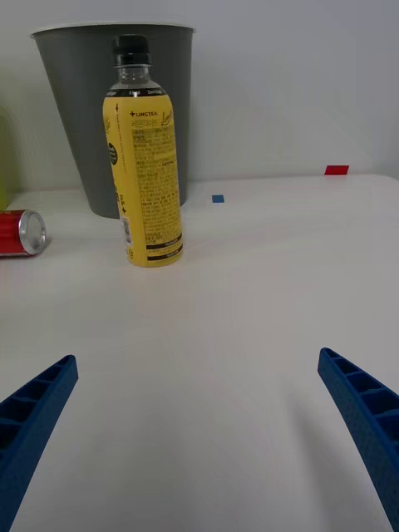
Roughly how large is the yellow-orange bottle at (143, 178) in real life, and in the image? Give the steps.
Real size ≈ 20.3 cm
Opposite edges: (130, 35), (151, 266)
Size in the image = sqrt((151 - 130)^2 + (266 - 35)^2) = 232 px
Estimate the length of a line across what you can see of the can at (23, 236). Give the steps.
Real size ≈ 4.9 cm
Opposite edges: (23, 210), (23, 254)
Size in the image = 254 - 210 = 44 px
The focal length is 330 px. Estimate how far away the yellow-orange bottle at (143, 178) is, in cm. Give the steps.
Distance from the camera = focal length * real size / size in the image = 330 * 20.3 / 232 = 28.9 cm
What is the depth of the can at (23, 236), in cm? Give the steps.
Distance from the camera = focal length * real size / size in the image = 330 * 4.9 / 44 = 36.8 cm
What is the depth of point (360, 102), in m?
0.559
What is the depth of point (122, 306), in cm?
29.1
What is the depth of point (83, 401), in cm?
20.6
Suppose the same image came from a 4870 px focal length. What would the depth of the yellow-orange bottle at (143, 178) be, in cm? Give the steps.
Distance from the camera = focal length * real size / size in the image = 4870 * 20.3 / 232 = 426.1 cm
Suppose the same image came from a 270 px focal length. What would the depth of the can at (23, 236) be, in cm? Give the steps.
Distance from the camera = focal length * real size / size in the image = 270 * 4.9 / 44 = 30.1 cm
